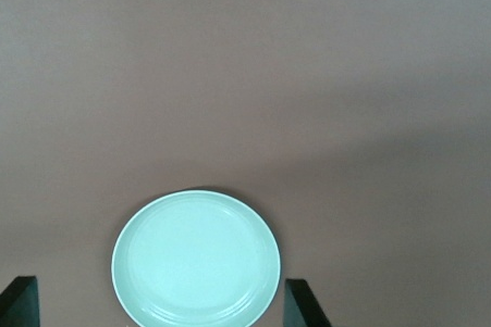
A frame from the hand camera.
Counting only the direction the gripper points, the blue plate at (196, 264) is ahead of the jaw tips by 13.3 in.
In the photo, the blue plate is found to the right of the gripper.
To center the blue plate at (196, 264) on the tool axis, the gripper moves 0.7 in right and 5.5 in down.
